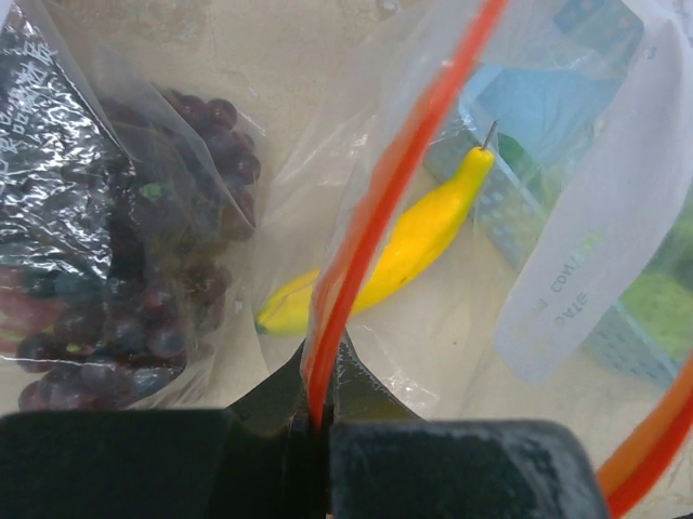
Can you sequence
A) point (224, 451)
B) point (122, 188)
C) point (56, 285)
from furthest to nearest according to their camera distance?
point (56, 285) > point (122, 188) > point (224, 451)

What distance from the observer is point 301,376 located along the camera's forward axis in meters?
0.099

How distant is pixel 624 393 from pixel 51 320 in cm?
45.0

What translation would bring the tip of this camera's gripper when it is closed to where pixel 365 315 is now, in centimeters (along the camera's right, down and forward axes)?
(1.8, 1.4, 16.8)

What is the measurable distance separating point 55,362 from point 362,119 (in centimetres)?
24.2

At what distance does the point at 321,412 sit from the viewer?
80 mm

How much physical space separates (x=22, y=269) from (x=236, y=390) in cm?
16.1

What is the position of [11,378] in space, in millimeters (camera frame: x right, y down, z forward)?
(-200, 68, 244)

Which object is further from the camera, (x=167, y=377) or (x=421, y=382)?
(x=421, y=382)

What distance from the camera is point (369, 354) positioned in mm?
315

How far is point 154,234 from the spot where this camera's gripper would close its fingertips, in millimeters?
91

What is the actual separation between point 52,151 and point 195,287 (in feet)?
0.273

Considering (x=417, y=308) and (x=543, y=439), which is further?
(x=417, y=308)

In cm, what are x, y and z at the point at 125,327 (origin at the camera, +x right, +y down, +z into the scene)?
(-9.9, 2.8, 18.3)

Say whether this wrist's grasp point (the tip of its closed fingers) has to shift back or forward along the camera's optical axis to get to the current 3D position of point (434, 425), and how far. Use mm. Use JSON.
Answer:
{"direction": "back", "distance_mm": 114}

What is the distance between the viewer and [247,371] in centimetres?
28.7

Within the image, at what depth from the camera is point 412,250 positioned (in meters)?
0.253

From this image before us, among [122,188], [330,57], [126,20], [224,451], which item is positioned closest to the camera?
[224,451]

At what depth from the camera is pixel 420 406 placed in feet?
1.072

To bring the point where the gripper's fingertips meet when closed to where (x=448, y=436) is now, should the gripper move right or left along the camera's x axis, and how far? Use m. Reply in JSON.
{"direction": "right", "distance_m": 0.016}

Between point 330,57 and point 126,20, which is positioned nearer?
point 126,20

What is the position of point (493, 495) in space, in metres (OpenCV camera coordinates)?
(0.010, 0.017, 0.031)

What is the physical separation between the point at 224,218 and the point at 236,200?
0.057 feet

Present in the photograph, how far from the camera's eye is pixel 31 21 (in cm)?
14.3

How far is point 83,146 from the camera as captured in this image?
0.152 meters

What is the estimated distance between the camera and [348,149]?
0.310 metres

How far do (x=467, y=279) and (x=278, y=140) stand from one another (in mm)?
183
